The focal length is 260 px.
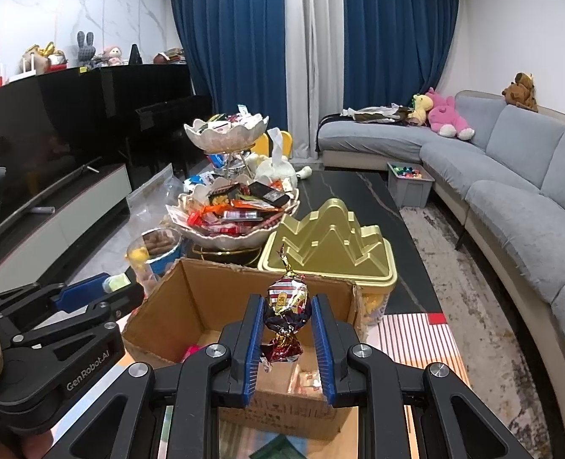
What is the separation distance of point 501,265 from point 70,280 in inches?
82.06

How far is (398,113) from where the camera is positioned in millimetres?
1867

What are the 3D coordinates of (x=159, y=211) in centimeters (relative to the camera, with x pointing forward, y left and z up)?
(55.8, 28.7, 4.2)

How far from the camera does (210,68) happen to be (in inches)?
87.26

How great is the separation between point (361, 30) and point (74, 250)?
2856 millimetres

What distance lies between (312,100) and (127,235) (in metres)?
1.98

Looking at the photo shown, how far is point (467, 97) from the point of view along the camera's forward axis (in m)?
1.78

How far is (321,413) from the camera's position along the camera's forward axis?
17.7 centimetres

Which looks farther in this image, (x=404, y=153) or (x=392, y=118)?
(x=392, y=118)

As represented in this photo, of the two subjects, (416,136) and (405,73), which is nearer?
(416,136)

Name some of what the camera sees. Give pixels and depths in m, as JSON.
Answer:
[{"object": "foil-wrapped candy", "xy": [286, 307], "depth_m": 0.113}, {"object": "open cardboard box", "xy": [208, 290], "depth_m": 0.343}]

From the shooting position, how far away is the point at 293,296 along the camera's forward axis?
11.8cm

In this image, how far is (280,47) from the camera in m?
2.04

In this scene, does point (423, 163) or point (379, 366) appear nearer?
point (379, 366)

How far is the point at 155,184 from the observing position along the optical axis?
569mm

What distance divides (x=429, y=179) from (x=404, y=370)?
5.509 feet

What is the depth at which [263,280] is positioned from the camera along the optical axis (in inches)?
12.22

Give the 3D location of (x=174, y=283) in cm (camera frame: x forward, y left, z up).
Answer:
(31.7, 14.2, -7.0)
